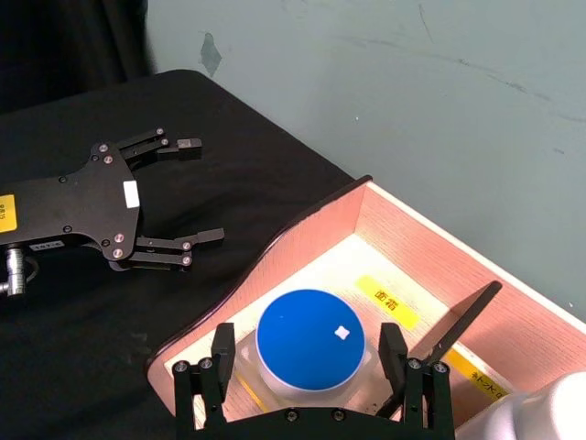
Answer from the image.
Input: distance camera point (146, 399)
Reply in plain English.
Output: It's roughly 0.279 meters from the lens.
Input: distance camera point (473, 313)
Reply in plain English.
Output: It's roughly 0.195 meters from the lens.
Input: distance camera point (513, 29)
Reply in plain English.
Output: It's roughly 0.277 meters from the lens.
Input: distance camera point (169, 225)
Reply in plain English.
Output: It's roughly 0.409 meters from the lens.
